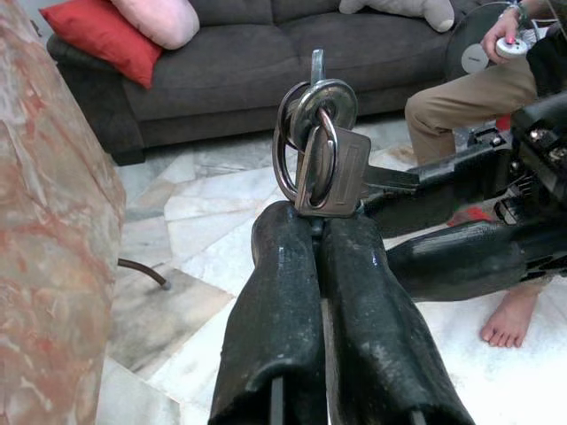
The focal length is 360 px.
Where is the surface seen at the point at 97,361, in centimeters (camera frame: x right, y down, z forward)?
(-34.6, 27.2, 67.2)

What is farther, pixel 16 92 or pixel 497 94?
pixel 497 94

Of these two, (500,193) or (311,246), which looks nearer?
(311,246)

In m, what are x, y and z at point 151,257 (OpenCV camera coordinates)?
(-0.429, 0.138, 1.163)

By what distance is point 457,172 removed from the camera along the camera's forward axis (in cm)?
13.9

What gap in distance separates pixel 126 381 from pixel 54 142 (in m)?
0.571

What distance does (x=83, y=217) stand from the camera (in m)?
0.756

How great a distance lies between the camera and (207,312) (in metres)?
1.005

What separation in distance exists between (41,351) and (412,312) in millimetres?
629

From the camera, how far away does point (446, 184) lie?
5.50 inches

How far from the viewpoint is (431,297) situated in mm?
129

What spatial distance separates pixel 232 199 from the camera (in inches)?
52.82

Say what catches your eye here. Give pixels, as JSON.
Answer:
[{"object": "ring", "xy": [310, 134]}]

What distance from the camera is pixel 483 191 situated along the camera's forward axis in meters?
0.144

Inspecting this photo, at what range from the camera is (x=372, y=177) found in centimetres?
10.2

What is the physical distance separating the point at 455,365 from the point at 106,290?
802 mm

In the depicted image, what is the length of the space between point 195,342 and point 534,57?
1.031m

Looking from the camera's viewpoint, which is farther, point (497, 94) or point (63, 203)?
point (497, 94)
